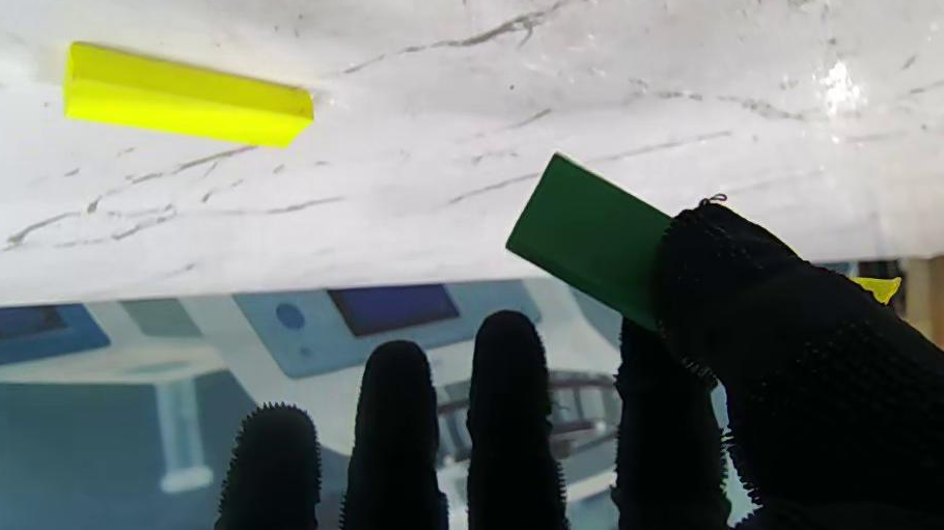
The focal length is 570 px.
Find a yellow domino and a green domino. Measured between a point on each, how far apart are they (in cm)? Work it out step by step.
Yellow domino: pixel (183, 95), depth ≈ 11.2 cm
Green domino: pixel (585, 238), depth ≈ 9.7 cm
Gap in the image plane ≈ 8.5 cm
Depth gap = 11.2 - 9.7 = 1.5 cm
Total distance = sqrt(gap in the image plane^2 + depth gap^2) = sqrt(8.5^2 + 1.5^2) = 8.6 cm
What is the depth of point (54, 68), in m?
0.108
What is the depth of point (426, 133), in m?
0.163
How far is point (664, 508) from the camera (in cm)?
11.3
